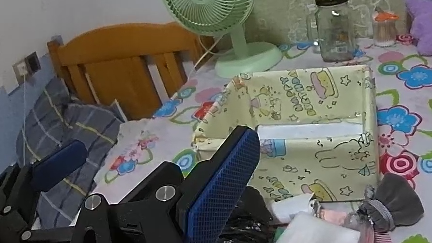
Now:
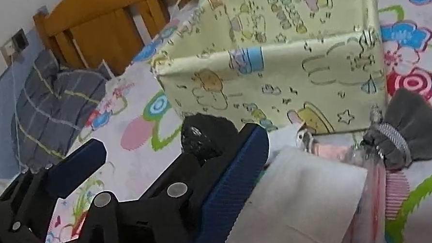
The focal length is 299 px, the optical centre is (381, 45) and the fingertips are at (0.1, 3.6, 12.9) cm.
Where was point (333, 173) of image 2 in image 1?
[335, 234]
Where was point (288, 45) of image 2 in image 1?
[302, 132]
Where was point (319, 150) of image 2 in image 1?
[325, 215]
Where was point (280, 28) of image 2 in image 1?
[293, 110]
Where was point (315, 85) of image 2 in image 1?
[324, 168]
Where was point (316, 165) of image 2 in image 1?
[323, 227]
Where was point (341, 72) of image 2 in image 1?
[344, 161]
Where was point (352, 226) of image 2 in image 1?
out of view
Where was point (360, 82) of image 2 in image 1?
[358, 168]
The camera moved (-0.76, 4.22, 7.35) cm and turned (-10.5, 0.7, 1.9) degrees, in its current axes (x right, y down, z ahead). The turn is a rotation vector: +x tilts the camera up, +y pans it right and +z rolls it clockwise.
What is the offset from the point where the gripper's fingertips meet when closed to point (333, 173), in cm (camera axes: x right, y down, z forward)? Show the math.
Match in image 1: (335, 234)
Lens distortion: too large to triangulate
Estimated depth ≈ 16.3 cm
Right of the camera ≈ -2.8 cm
Down from the camera ≈ 7.6 cm
Offset = (right, down, depth) - fingertips = (-2.8, 7.6, 16.3) - (0.1, 3.6, 12.9) = (-2.9, 4.0, 3.4) cm
Would the fingertips close on that exact spot? no
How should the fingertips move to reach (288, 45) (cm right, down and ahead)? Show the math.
Match in image 1: (302, 132)
Lens distortion: too large to triangulate
Estimated depth ≈ 19.8 cm
Right of the camera = (x - centre x) · depth / focal length = (288 - 381) · 19.8 / 299 = -6.2 cm
Down from the camera = (y - centre y) · depth / focal length = (45 - 45) · 19.8 / 299 = 0.0 cm
Offset = (right, down, depth) - fingertips = (-6.2, 0.0, 19.8) - (0.1, 3.6, 12.9) = (-6.3, -3.6, 6.9) cm
Would the fingertips close on that exact spot? no
